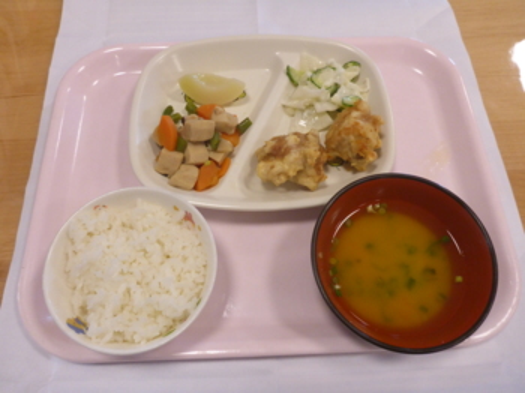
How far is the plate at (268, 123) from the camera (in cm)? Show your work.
Endpoints: (130, 123), (394, 123)
Real size ≈ 24.0 cm
Size in the image = 394 - 130 = 264 px
Focal length ≈ 420 px
Distance = focal length · real size / size in the image = 420 · 24.0 / 264 = 38.2 cm
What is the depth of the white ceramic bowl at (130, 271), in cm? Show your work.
Endpoints: (43, 270), (216, 270)
Real size ≈ 12.6 cm
Size in the image = 216 - 43 = 173 px
Distance = focal length · real size / size in the image = 420 · 12.6 / 173 = 30.6 cm
